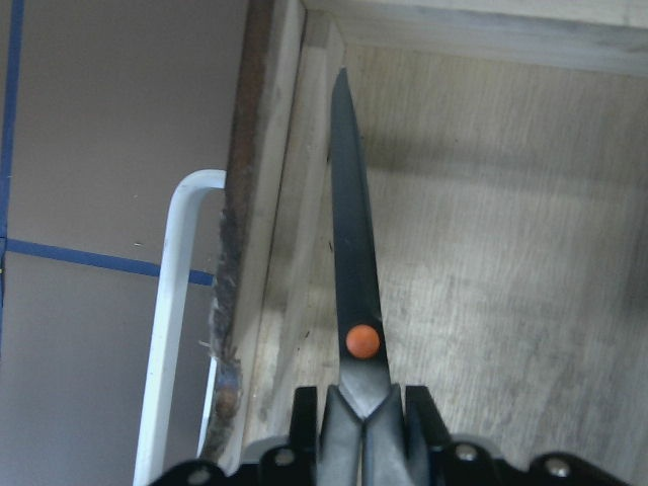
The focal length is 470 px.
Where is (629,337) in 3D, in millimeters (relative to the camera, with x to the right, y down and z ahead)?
(130, 40, 200)

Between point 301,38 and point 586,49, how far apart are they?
104 mm

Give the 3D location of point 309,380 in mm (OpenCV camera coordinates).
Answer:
(-8, 65, 226)

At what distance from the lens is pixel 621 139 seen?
0.19m

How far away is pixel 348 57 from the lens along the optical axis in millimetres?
208

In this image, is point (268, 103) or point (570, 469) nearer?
point (570, 469)

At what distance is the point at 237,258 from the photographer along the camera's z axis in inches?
6.23

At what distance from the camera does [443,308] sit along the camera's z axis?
0.21 m

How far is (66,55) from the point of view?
0.34 meters

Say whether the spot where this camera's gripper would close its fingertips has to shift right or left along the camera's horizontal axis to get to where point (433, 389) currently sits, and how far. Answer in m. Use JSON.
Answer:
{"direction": "right", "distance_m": 0.037}

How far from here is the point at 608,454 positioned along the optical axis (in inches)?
8.08

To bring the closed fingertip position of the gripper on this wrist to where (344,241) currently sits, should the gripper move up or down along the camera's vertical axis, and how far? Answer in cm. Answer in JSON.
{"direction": "up", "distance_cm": 5.9}

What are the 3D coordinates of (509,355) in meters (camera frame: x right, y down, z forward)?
(0.082, 0.049, 0.208)

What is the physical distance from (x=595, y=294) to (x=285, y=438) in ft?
0.49

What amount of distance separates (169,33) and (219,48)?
3.8 centimetres

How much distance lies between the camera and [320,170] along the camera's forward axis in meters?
0.20

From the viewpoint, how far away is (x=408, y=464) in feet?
0.46

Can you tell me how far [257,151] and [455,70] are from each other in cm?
10.1

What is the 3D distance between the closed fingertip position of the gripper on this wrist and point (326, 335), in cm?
6.5

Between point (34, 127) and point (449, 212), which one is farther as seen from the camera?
point (34, 127)

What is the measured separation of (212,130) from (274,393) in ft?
0.69

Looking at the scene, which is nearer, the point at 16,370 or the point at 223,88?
the point at 223,88

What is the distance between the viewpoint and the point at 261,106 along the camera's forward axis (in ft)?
0.51

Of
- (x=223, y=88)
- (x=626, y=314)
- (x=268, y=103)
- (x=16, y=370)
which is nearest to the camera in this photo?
(x=268, y=103)

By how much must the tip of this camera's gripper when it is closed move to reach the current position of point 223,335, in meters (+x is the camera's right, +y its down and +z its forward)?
(-0.047, -0.027, 0.000)

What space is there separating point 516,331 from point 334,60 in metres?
0.14

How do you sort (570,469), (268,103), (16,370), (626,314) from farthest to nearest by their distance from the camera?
(16,370) → (626,314) → (268,103) → (570,469)
